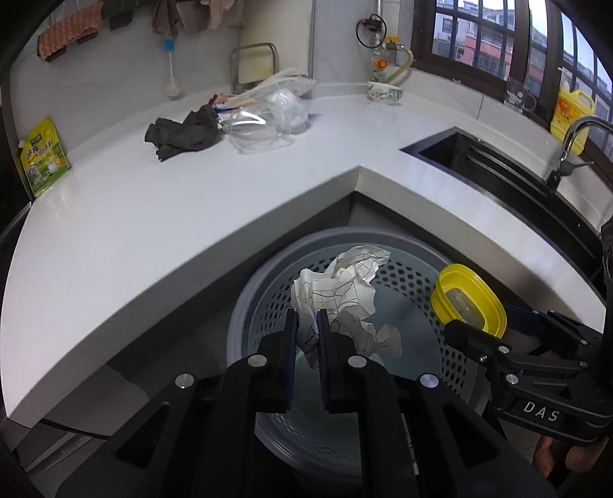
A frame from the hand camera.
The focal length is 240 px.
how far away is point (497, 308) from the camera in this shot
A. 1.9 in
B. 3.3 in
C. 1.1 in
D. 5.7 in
D
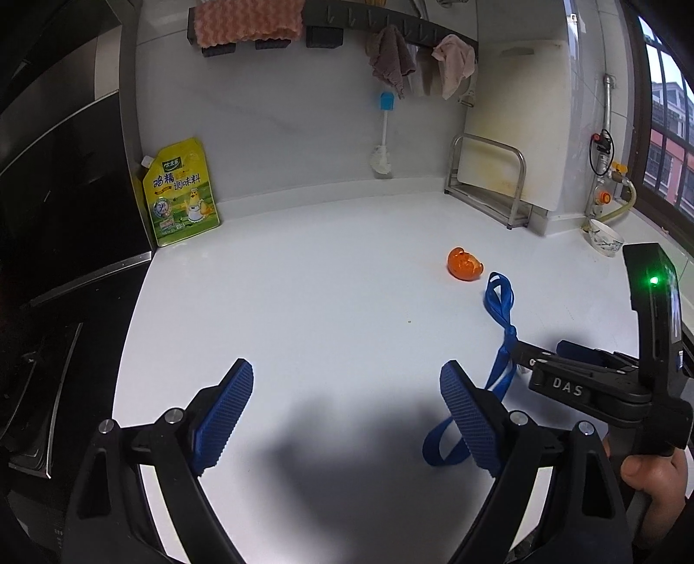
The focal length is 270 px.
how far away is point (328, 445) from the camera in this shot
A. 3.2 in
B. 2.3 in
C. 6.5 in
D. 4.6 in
C
